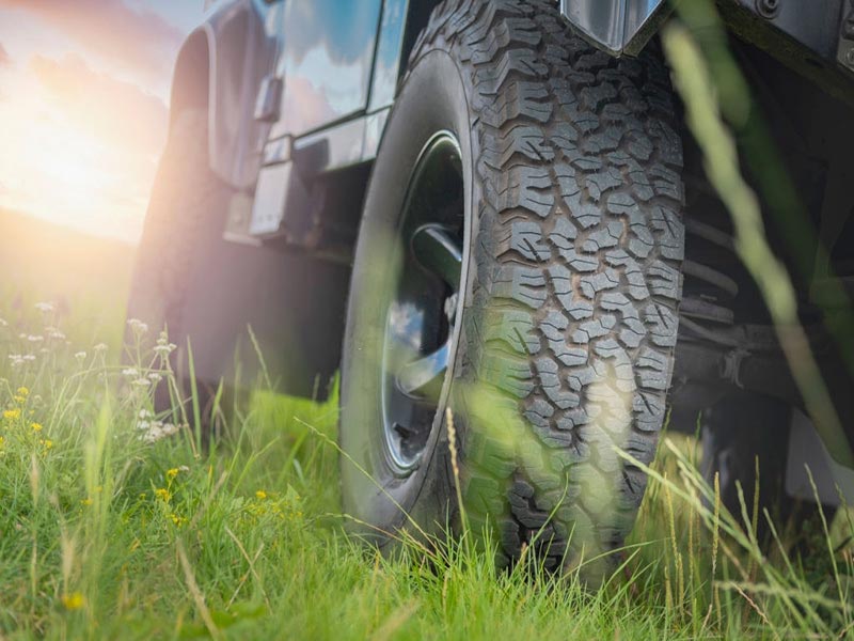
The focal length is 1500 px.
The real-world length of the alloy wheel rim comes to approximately 0.5 metres.
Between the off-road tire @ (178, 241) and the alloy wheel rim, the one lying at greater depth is the off-road tire.
